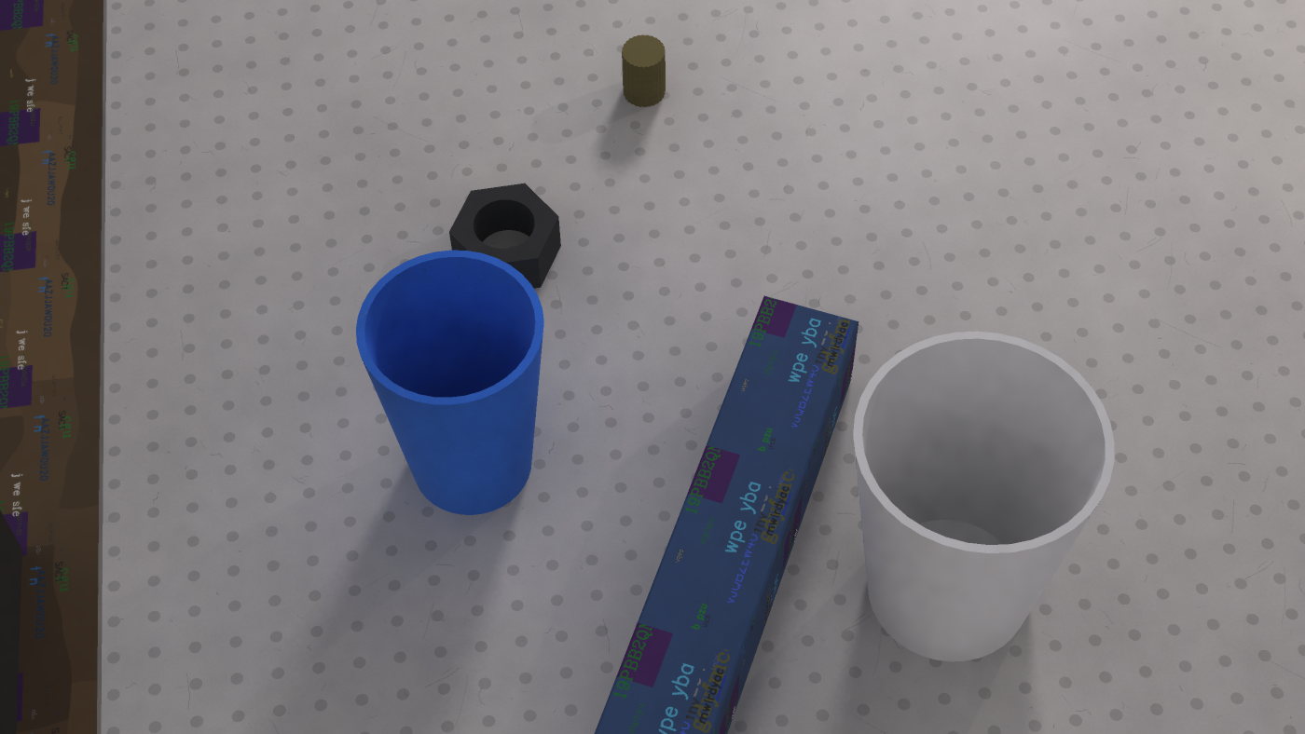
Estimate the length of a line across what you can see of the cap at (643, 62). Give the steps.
Actual size ≈ 3.1 cm
Edges: (643, 34), (643, 106)
Apparent size = 106 - 34 = 72 px
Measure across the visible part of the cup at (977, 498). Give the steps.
Actual size ≈ 8.0 cm
Edges: (854, 421), (1065, 554)
Apparent size = √((1065 - 854)² + (554 - 421)²) = 249 px
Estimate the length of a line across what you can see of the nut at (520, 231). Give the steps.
Actual size ≈ 4.3 cm
Edges: (463, 205), (559, 250)
Apparent size = √((559 - 463)² + (250 - 205)²) = 106 px
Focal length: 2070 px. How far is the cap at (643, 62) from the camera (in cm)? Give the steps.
Distance from the camera = focal length · actual size / apparent size = 2070 · 3.1 / 72 = 89.1 cm
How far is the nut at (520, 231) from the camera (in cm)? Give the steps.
Distance from the camera = focal length · actual size / apparent size = 2070 · 4.3 / 106 = 84.0 cm
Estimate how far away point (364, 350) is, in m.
0.71
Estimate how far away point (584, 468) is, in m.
0.79
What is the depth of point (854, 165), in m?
0.87
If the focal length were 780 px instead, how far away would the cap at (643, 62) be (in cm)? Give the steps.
Distance from the camera = focal length · actual size / apparent size = 780 · 3.1 / 72 = 33.6 cm
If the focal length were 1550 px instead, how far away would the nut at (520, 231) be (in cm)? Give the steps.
Distance from the camera = focal length · actual size / apparent size = 1550 · 4.3 / 106 = 62.9 cm
